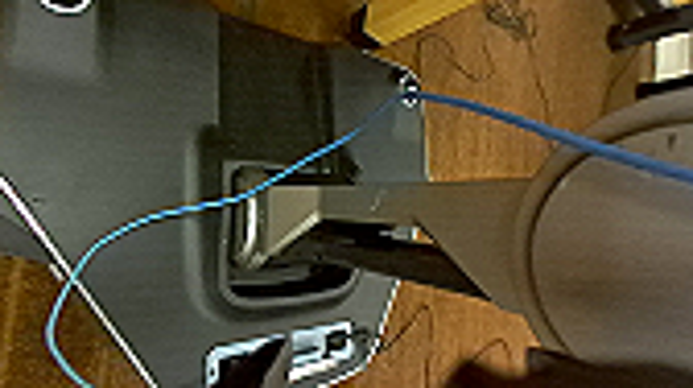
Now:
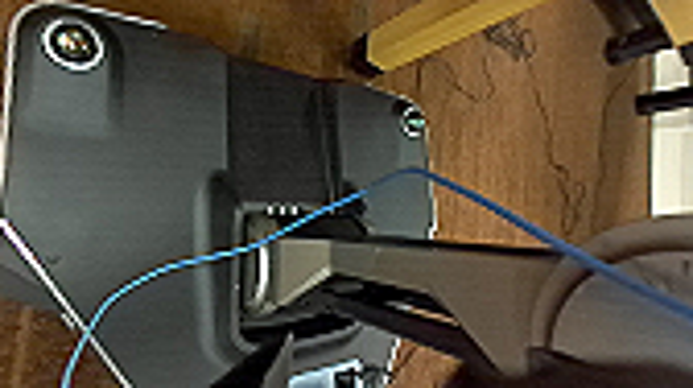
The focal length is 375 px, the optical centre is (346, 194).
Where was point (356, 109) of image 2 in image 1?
[351, 74]
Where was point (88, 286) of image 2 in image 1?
[76, 232]
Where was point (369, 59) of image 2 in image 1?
[365, 31]
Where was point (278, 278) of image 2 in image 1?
[266, 228]
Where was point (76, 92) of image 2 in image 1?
[62, 36]
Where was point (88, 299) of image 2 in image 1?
[76, 245]
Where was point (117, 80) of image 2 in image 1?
[105, 26]
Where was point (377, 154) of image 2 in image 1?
[372, 121]
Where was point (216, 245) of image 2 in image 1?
[204, 196]
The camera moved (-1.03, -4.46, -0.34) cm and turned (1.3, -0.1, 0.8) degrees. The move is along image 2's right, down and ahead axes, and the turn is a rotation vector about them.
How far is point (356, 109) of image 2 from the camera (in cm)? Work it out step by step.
In image 1: (351, 74)
Lens distortion: small
Corrected for the turn = (351, 74) rotated by (-1.3, 0.1, -0.8) degrees = (350, 83)
Shift in y = 83 − 109 = -26 px
Pixels from centre = 83 − 194 = -111 px
Depth = (focal length × move down − pixels from centre × move ahead) / shift = (375 × (-4.46) − (-111) × (-0.34)) / (-26) = (-1672.5 − 37.74) / (-26) = -1710.24 / (-26) = 65.8 cm
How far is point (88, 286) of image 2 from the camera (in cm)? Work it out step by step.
In image 1: (76, 232)
Lens distortion: small
Corrected for the turn = (76, 232) rotated by (-1.3, 0.1, -0.8) degrees = (77, 244)
Shift in y = 244 − 286 = -42 px
Pixels from centre = 244 − 194 = 50 px
Depth = (focal length × move down − pixels from centre × move ahead) / shift = (375 × (-4.46) − 50 × (-0.34)) / (-42) = (-1672.5 − (-17)) / (-42) = -1655.5 / (-42) = 39.4 cm
